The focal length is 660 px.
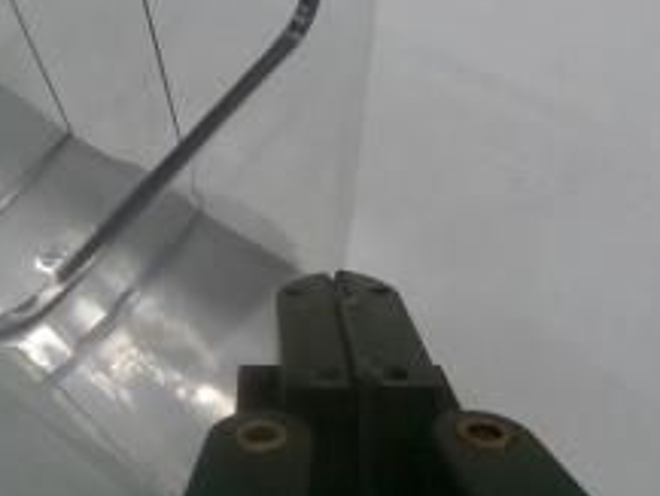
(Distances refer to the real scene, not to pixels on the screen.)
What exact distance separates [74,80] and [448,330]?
0.122 meters

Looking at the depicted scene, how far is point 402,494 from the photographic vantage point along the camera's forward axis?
2.99 inches

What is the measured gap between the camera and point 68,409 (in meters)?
0.132

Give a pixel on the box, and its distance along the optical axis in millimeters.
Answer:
(7, 156), 167 millimeters

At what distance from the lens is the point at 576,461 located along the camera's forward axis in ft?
0.427

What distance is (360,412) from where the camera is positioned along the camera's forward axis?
0.251 ft

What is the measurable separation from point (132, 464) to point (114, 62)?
0.380 feet

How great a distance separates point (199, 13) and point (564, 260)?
124mm

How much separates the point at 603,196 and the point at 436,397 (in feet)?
0.343

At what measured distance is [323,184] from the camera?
0.164m

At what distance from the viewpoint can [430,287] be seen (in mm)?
150

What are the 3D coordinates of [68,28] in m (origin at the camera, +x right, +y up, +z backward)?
(-0.077, 0.064, -0.192)

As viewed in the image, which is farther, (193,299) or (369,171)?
(369,171)

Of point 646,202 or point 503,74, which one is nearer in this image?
point 646,202

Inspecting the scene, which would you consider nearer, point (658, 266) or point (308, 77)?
point (658, 266)

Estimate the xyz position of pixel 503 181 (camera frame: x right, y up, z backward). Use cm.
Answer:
(4.1, 1.6, -16.5)

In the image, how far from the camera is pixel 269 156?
6.63 inches

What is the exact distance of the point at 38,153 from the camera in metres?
0.168
